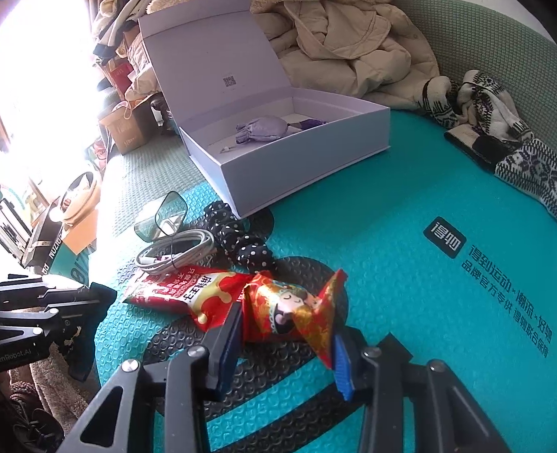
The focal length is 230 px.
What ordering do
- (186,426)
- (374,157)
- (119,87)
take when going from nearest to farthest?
(186,426), (374,157), (119,87)

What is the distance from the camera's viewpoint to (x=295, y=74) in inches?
15.01

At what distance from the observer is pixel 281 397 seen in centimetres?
11.4

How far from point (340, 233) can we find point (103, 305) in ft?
0.682

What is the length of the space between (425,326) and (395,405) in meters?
0.111

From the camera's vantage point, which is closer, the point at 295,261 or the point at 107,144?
the point at 295,261

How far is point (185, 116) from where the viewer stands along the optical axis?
328 mm

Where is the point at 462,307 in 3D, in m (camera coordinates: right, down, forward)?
(0.142, 0.058, 0.126)

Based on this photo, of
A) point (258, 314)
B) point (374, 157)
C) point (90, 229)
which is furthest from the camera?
point (90, 229)

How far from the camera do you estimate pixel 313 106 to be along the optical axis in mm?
366

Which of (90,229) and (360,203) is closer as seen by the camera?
(360,203)

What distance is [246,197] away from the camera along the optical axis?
20.8cm

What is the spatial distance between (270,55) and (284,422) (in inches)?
20.72

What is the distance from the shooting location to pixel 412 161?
260 mm

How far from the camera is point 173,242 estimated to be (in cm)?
20.9

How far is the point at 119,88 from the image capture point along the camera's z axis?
2.446 feet

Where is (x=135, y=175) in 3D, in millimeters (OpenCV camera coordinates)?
(-270, -102, 369)

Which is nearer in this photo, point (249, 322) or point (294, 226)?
point (249, 322)

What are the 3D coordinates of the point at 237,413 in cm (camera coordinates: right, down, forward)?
(-2.7, 11.7, 10.8)

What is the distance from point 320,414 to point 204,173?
0.297m

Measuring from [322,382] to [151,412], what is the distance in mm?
104

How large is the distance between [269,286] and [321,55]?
1.466 ft

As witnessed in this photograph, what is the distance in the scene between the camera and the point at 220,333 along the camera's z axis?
0.276 ft
